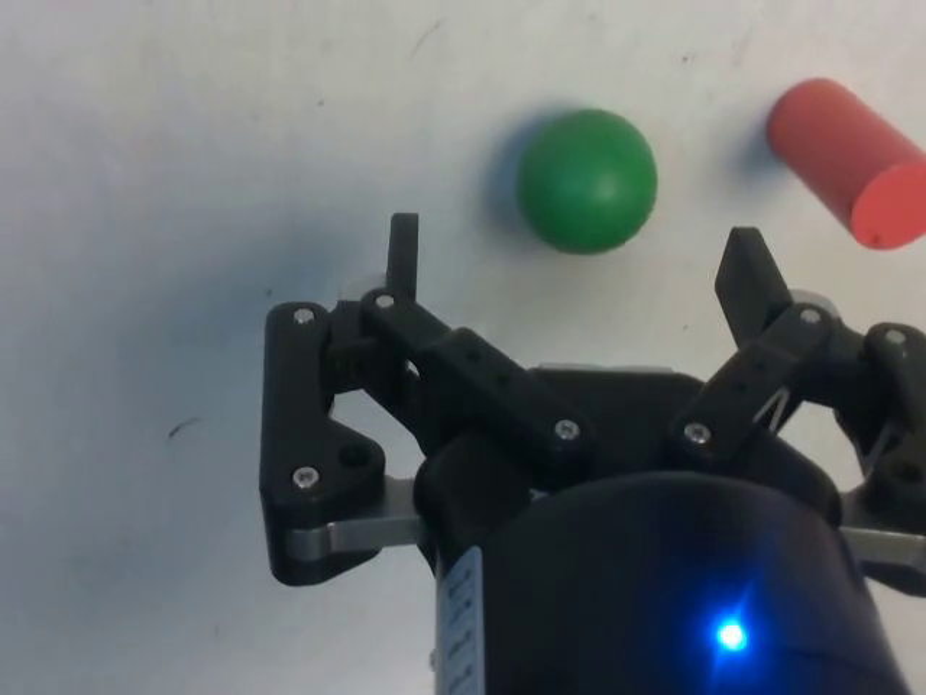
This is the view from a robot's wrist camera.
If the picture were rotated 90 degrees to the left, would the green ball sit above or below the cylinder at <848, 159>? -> below
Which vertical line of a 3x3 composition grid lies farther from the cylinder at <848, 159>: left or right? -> left
